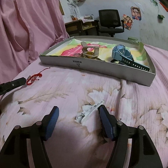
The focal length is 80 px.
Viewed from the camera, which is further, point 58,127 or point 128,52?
point 128,52

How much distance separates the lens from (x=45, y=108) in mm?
111

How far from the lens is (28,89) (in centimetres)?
14.8

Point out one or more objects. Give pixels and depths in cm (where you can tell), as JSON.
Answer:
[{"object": "white hair clip", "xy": [89, 111], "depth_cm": 11.4}, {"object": "bracelet", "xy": [34, 78]}, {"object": "grey tray", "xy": [103, 67], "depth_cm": 16.1}, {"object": "blue watch", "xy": [122, 53], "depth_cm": 17.9}]

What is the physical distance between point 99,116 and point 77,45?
327 millimetres

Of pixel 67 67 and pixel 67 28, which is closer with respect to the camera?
pixel 67 67

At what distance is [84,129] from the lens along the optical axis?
0.301 ft

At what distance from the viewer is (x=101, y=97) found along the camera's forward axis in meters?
0.131

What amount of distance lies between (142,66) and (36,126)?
0.727 feet

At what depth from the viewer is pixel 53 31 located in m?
0.706

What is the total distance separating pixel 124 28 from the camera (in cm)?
138.4

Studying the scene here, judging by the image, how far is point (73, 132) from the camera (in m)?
0.088

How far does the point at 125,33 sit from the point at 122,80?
6.670 ft

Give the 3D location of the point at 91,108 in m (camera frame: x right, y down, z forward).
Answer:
(0.012, 0.037, 0.118)

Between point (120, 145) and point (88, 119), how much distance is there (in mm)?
66

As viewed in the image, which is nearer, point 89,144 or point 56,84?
point 89,144

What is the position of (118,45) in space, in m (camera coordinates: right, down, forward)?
(0.098, -0.107, 0.188)

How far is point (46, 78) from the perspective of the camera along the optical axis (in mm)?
179
